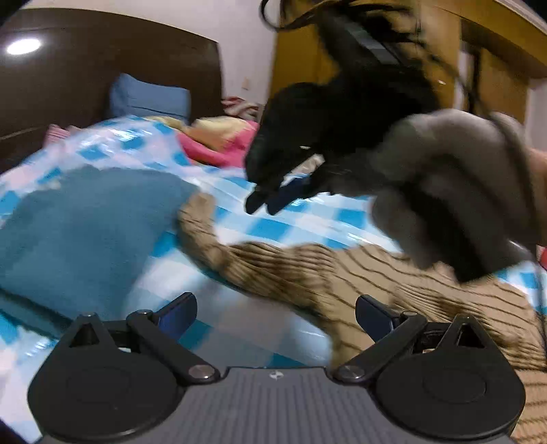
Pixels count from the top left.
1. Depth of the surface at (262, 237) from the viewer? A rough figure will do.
The depth of the surface at (262, 237) is 36cm.
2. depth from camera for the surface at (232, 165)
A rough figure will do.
From the viewpoint of this photo, the surface at (232, 165) is 71cm away.
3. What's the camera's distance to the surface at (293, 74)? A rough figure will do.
The depth of the surface at (293, 74) is 201cm.
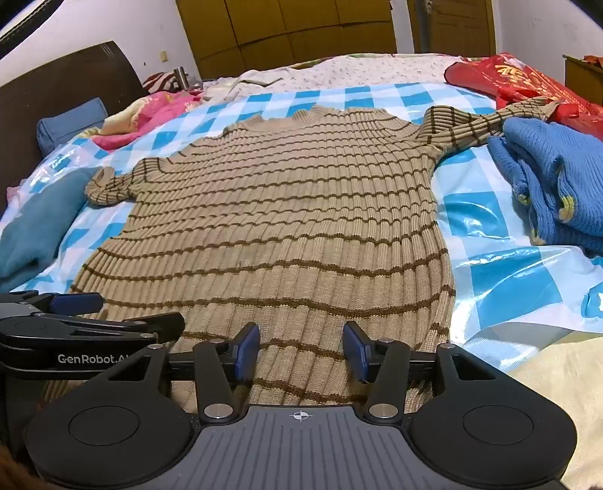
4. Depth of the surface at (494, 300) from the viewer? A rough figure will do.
The depth of the surface at (494, 300) is 14cm.
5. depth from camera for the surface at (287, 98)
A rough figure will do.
From the viewpoint of this photo, the surface at (287, 98) is 54cm away.
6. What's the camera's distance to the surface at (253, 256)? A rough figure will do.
The depth of the surface at (253, 256) is 20cm.
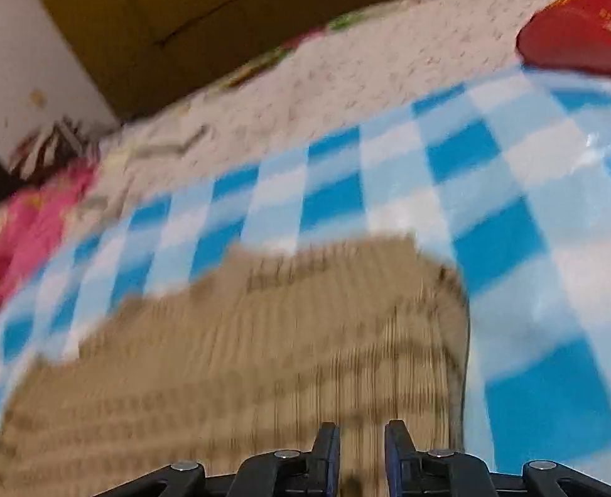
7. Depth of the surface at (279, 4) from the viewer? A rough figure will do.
The depth of the surface at (279, 4) is 199cm.
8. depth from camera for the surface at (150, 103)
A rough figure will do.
From the viewpoint of this photo, the surface at (150, 103) is 230cm away.
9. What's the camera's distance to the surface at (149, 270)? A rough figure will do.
The depth of the surface at (149, 270) is 45cm.
